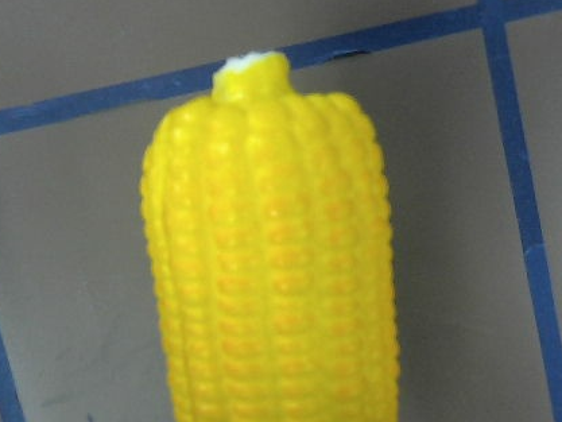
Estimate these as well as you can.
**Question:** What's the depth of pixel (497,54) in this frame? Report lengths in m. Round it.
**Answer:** 0.27 m.

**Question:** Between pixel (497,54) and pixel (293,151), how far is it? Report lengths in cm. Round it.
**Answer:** 19 cm.

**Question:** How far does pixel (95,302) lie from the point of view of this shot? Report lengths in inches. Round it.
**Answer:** 10 in.

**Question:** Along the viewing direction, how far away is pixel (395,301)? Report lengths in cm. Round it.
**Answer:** 27 cm.

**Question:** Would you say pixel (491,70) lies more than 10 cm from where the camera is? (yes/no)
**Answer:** Yes.

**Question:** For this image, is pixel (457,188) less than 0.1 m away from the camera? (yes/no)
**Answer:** No.

